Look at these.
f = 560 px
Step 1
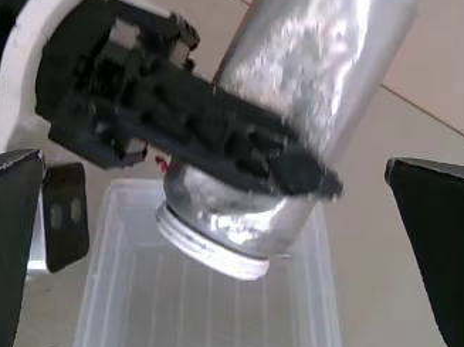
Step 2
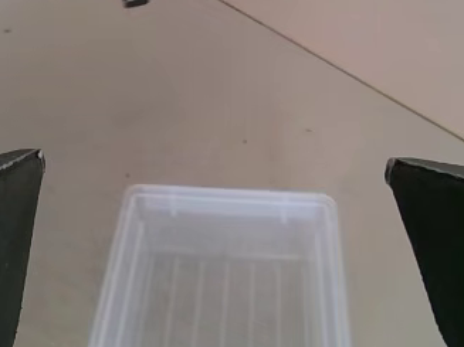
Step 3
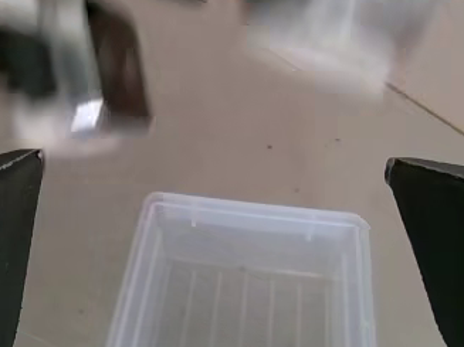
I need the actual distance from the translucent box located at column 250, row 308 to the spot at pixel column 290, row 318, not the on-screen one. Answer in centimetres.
That's roughly 1.9 centimeters.
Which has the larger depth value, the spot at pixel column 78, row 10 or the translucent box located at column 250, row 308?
the translucent box located at column 250, row 308
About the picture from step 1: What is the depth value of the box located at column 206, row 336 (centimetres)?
Its depth is about 27.4 centimeters.
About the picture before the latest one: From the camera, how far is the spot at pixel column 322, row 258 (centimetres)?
Close to 27.3 centimeters.
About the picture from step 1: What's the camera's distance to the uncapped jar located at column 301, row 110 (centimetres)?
Approximately 18.6 centimeters.
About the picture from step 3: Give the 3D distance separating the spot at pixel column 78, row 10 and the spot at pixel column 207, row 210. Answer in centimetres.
My estimate is 14.4 centimeters.
